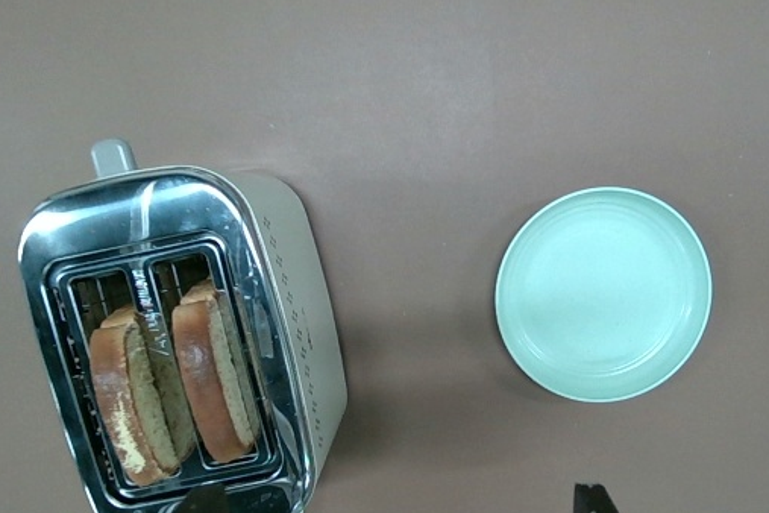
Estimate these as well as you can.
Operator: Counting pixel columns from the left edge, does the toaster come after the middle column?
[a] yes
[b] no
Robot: [b]
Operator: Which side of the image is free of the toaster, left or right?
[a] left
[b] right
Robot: [b]
